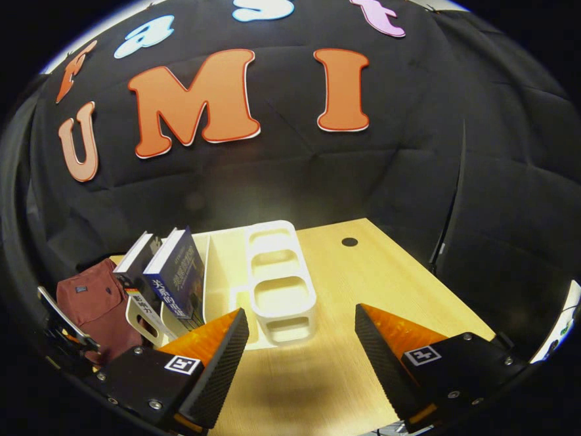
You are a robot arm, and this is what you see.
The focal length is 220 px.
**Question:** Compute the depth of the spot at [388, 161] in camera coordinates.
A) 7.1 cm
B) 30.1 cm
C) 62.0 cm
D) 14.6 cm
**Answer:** C

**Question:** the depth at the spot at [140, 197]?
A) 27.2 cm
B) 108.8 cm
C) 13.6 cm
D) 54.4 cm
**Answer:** D

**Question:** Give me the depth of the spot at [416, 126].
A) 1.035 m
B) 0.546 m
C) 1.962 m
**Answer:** B

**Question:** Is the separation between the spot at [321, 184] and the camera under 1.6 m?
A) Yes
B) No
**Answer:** A

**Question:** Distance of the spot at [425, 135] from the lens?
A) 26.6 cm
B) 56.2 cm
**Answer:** B

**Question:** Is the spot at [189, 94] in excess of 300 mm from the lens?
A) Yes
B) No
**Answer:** A

